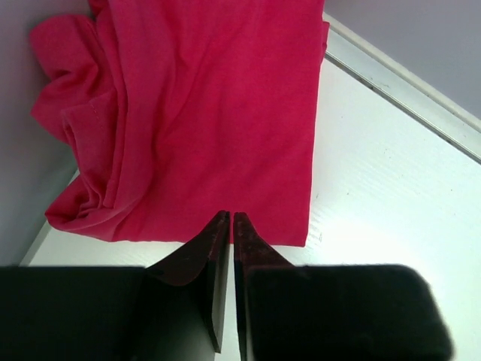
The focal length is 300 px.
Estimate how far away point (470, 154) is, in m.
0.262
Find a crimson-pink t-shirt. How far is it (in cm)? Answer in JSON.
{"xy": [210, 113], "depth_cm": 22.0}
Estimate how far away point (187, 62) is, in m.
0.211
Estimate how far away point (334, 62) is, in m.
0.253
